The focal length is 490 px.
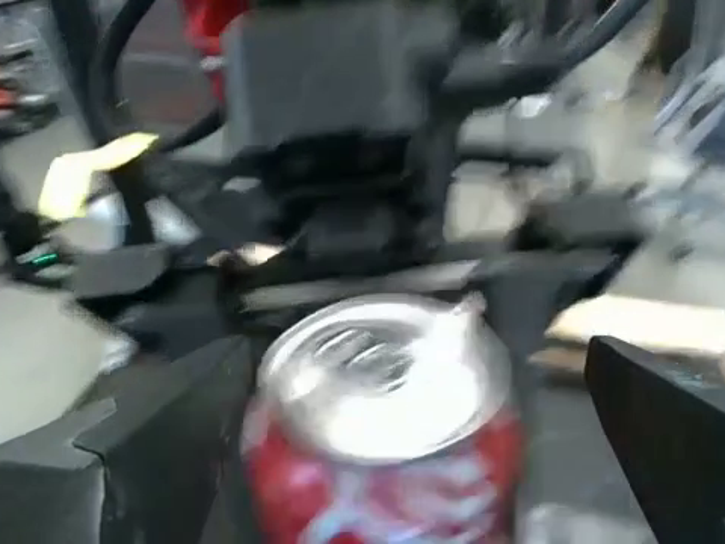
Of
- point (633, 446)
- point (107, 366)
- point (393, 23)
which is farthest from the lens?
point (107, 366)

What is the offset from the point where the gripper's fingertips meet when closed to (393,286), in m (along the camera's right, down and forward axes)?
(-0.002, -0.015, 0.053)

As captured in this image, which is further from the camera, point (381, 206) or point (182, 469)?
point (381, 206)

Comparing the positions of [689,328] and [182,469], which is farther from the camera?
[689,328]

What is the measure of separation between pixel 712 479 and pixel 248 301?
133 mm

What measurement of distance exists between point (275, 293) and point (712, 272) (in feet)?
8.649

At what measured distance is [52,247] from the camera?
2.520 feet

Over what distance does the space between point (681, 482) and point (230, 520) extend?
479mm

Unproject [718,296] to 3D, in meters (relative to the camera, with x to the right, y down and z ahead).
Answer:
(1.536, 0.108, 2.081)

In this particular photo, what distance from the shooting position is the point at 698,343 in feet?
2.172

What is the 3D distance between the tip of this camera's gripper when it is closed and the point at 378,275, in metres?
0.058

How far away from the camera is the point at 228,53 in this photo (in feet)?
0.398

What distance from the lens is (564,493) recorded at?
1.613 feet

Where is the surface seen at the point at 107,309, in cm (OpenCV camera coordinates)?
(-8.0, 1.2, 15.5)

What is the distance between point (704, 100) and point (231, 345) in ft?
8.843

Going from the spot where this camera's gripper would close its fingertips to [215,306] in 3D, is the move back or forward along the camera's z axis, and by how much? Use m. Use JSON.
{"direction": "forward", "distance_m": 0.044}

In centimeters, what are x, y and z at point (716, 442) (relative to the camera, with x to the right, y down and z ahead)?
(5.1, 2.5, 6.9)

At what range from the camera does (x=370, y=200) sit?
0.152 metres

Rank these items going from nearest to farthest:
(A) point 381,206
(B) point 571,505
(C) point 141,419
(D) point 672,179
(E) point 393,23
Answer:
1. (C) point 141,419
2. (E) point 393,23
3. (A) point 381,206
4. (B) point 571,505
5. (D) point 672,179

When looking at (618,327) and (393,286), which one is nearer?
(393,286)

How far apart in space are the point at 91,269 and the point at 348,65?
4.16 inches

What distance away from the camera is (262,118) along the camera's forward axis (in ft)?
0.394

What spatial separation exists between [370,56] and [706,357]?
714 mm

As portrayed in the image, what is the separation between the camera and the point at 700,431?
0.072 m

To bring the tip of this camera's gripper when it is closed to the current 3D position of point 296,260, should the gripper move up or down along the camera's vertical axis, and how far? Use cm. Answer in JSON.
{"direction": "up", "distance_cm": 2.3}

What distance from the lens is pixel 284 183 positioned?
14.1 cm

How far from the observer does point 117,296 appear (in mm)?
152
